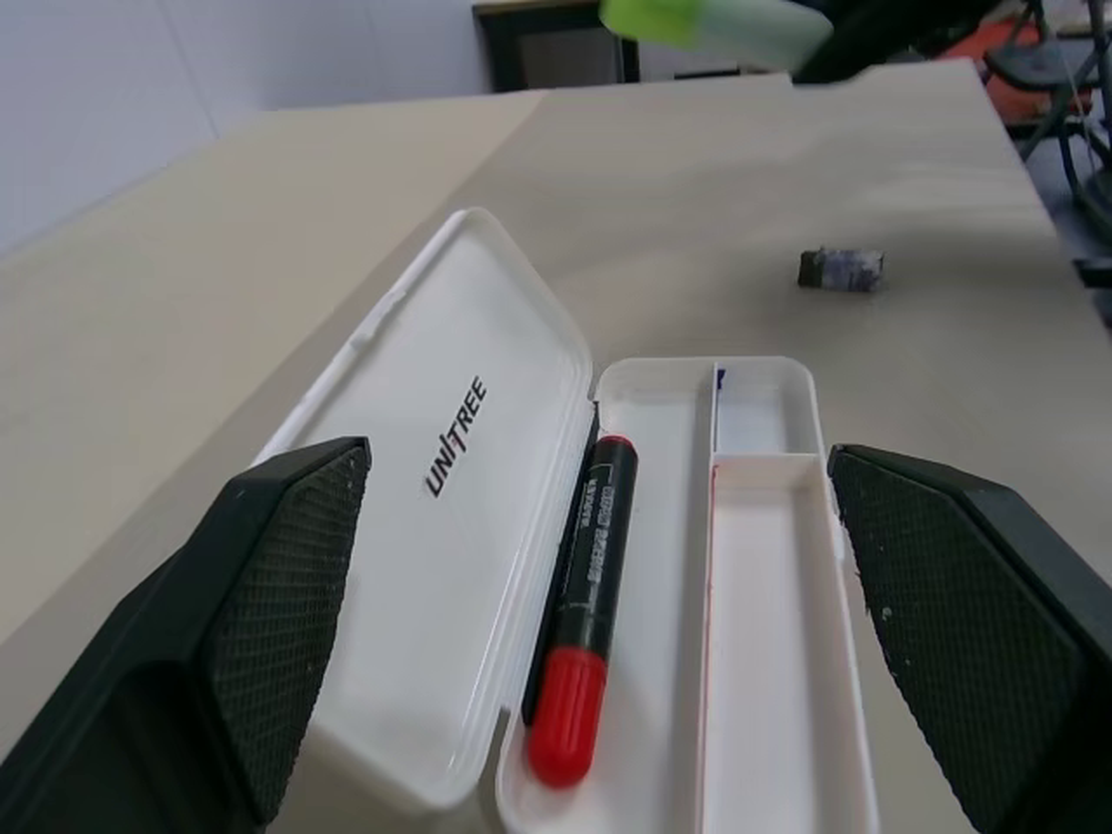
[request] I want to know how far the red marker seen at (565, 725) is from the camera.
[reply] 17.8 cm
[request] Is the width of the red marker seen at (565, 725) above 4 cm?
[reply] no
